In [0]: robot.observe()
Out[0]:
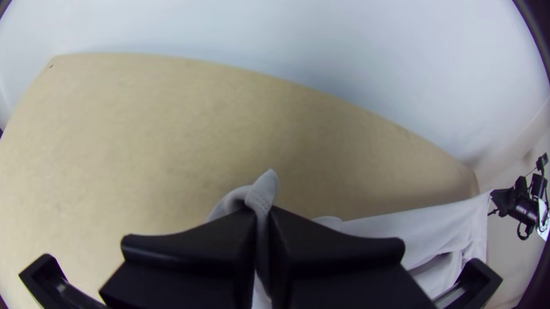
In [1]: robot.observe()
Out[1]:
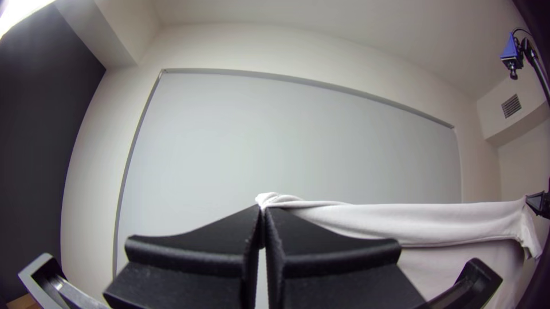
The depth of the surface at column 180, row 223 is 69.6 centimeters.
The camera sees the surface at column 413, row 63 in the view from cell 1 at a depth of 89.7 centimeters.
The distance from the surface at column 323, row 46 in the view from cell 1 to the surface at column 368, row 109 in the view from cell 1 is 41.6 centimeters.
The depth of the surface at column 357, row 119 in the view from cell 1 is 77.3 centimeters.
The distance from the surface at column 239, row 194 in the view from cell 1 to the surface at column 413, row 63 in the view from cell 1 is 131.9 centimeters.
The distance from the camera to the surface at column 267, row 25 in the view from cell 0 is 17.8 centimeters.
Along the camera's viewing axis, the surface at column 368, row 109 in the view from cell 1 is 78.3 centimeters out.
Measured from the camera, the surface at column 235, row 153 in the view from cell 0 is 15.6 centimeters away.
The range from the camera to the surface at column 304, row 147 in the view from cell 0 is 18.0 centimeters.
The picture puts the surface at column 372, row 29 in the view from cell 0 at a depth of 16.7 centimeters.
